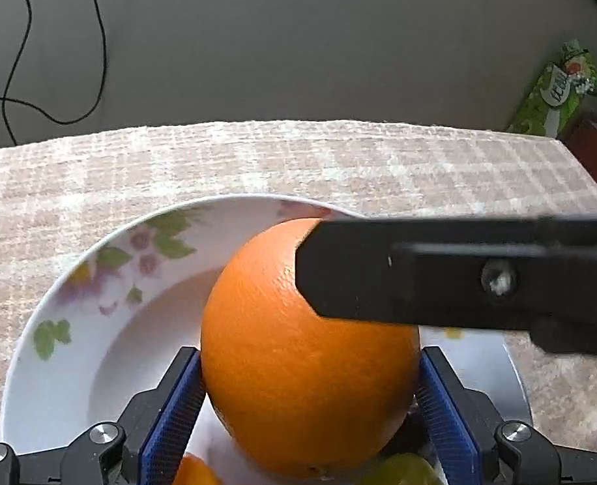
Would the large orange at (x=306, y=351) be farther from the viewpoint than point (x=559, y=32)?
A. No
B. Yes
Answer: A
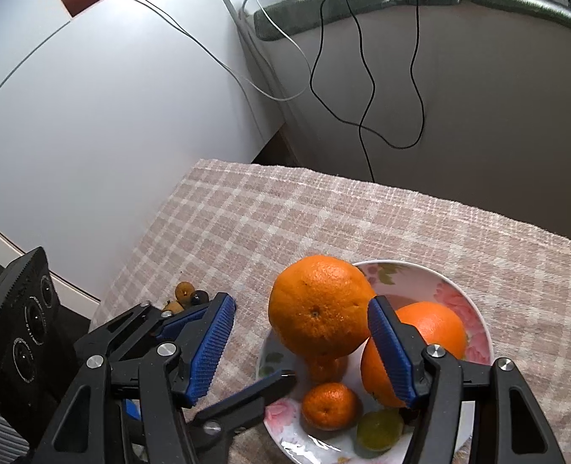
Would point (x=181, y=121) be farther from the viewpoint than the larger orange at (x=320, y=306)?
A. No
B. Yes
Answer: B
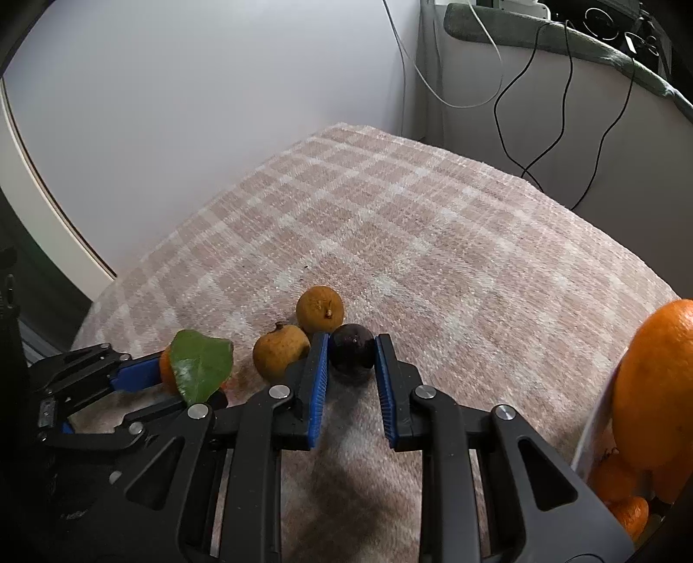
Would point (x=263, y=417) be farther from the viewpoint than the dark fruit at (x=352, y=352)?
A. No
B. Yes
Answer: A
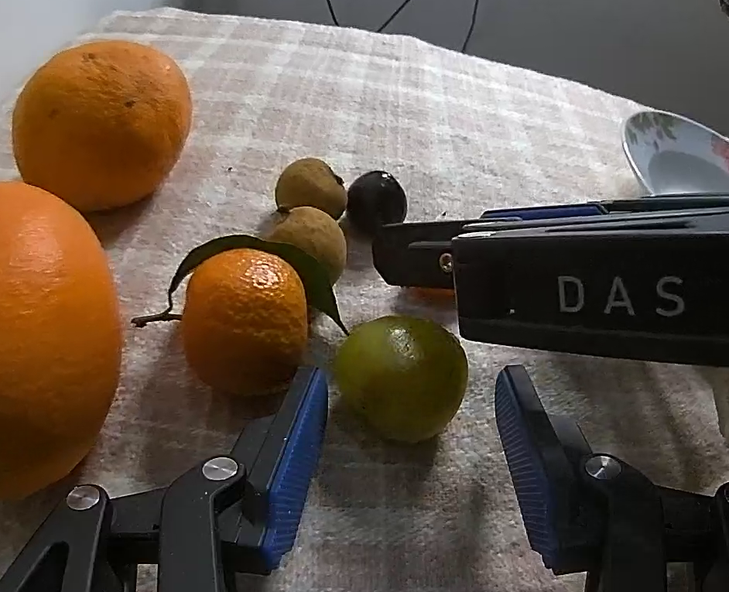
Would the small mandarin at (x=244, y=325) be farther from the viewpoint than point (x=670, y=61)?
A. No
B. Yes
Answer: A
